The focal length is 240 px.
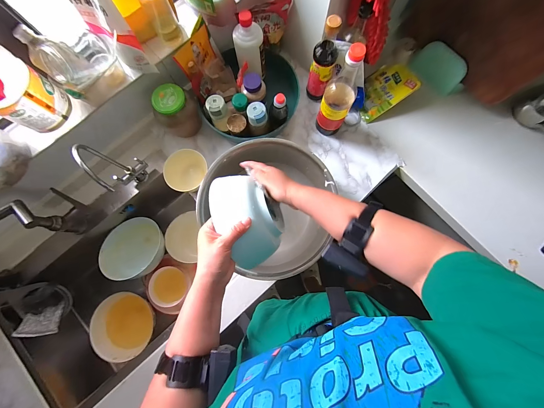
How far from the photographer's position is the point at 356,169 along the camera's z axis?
68.9 centimetres

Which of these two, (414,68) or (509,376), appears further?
(414,68)

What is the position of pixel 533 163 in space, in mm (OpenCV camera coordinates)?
(779, -119, 710)

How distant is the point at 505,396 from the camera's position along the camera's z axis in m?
0.17

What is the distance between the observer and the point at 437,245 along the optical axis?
31.4 cm

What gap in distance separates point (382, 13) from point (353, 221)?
47.7cm

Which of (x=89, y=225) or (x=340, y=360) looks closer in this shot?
(x=340, y=360)

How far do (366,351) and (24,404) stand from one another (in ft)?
2.94

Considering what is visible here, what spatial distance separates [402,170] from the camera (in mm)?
696

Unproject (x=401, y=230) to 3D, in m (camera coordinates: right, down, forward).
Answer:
(0.184, 0.038, 0.338)

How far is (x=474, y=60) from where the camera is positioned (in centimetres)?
66.6

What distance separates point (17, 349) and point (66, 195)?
0.42m

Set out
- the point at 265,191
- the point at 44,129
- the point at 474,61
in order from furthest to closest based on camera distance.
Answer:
the point at 474,61 → the point at 44,129 → the point at 265,191

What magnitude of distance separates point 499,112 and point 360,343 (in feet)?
2.91

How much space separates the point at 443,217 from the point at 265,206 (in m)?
0.59

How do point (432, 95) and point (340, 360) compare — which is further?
point (432, 95)

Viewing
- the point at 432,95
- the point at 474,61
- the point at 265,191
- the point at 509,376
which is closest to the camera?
the point at 509,376

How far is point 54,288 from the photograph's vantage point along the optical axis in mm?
700

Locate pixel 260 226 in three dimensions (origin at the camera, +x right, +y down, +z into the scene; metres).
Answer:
(-0.020, 0.040, 0.422)

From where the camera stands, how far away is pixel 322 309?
37.0cm

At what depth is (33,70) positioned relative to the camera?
0.47m

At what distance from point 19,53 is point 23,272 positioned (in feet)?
1.86

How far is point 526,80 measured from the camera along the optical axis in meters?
0.63
